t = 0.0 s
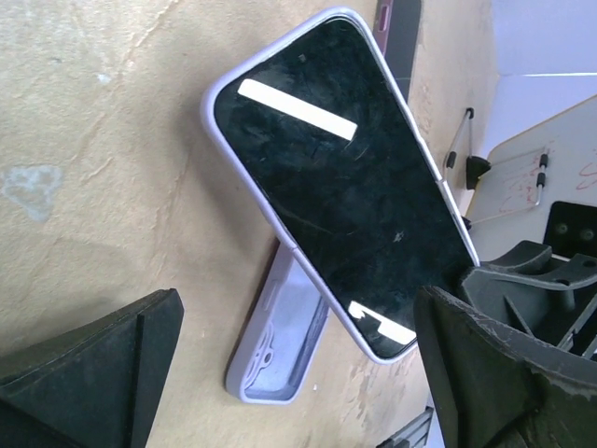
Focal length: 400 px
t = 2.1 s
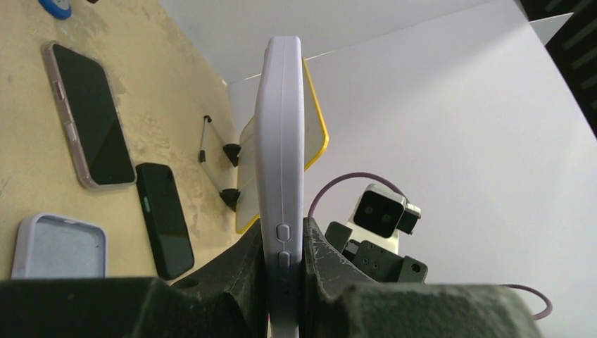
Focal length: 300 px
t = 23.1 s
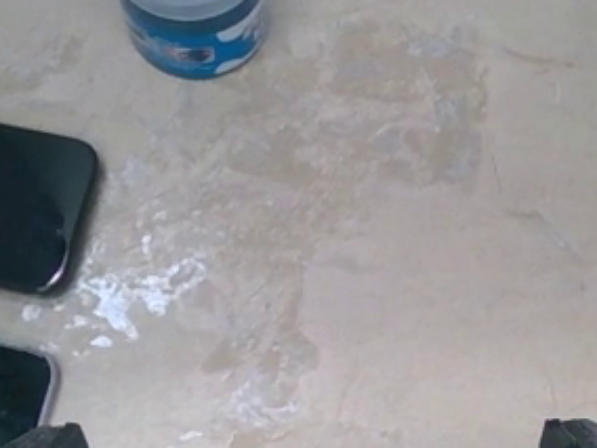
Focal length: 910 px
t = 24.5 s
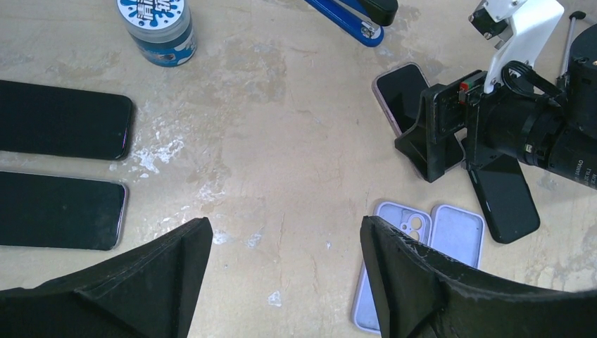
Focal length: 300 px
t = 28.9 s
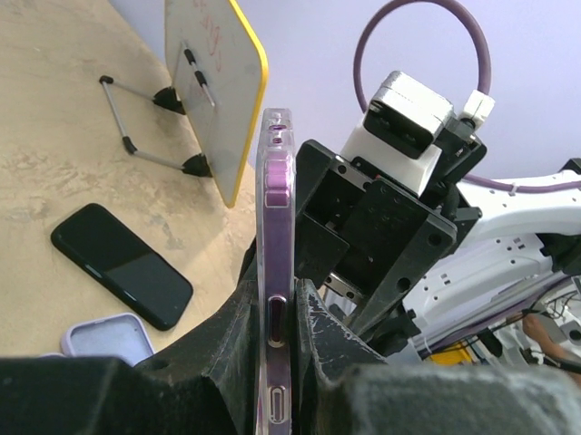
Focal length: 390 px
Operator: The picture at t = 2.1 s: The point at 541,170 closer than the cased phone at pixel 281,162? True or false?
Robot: false
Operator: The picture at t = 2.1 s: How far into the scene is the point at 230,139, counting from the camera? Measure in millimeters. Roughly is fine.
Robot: 812 millimeters
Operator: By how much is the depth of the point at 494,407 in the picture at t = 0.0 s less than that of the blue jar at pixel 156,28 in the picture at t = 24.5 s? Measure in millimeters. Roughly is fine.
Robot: 194 millimeters
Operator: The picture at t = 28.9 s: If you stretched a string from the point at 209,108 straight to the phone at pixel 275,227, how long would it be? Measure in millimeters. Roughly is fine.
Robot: 497 millimeters
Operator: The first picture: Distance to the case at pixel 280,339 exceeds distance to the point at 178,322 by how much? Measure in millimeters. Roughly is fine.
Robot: 99 millimeters
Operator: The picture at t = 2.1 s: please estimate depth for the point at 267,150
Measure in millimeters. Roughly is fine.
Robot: 74 millimeters
